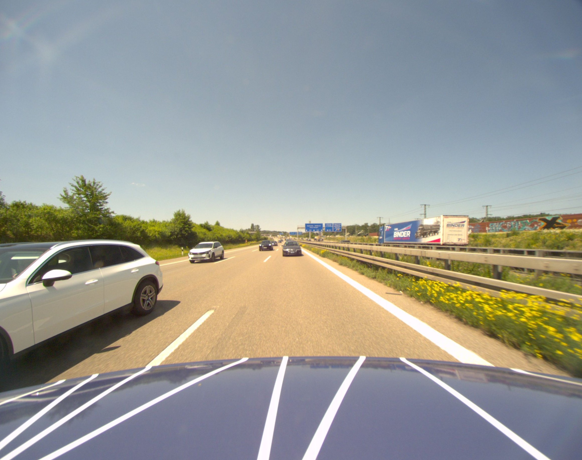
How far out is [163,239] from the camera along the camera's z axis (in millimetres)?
37613

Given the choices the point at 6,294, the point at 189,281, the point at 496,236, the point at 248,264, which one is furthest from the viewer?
the point at 496,236

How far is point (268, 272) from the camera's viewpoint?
1172 centimetres

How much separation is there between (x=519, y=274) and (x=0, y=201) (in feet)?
100

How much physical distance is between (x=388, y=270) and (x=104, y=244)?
30.8 meters

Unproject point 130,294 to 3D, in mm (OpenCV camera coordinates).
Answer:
(-3140, 1275, 4317)

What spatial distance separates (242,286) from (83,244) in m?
25.5

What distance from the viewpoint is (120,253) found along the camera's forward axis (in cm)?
456

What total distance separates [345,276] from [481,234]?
60.6 feet

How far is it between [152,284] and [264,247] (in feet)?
94.4

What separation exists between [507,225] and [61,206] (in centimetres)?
6504

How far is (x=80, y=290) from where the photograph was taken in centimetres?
334

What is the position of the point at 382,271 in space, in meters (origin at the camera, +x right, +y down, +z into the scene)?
(3.83, 1.74, 9.51)

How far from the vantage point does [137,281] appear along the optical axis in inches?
180

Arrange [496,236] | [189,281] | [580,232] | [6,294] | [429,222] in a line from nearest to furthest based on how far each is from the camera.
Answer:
[6,294] < [189,281] < [429,222] < [580,232] < [496,236]

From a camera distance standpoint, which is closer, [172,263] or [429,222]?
[172,263]

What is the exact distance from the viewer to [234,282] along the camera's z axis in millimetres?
8967

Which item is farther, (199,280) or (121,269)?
(199,280)

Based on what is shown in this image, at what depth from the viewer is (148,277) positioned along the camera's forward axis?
16.1ft

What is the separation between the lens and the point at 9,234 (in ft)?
65.2

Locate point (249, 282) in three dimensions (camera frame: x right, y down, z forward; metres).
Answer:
(-1.67, 2.12, 9.01)

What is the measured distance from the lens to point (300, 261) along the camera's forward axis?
1699 cm

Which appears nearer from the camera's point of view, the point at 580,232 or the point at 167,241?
the point at 580,232
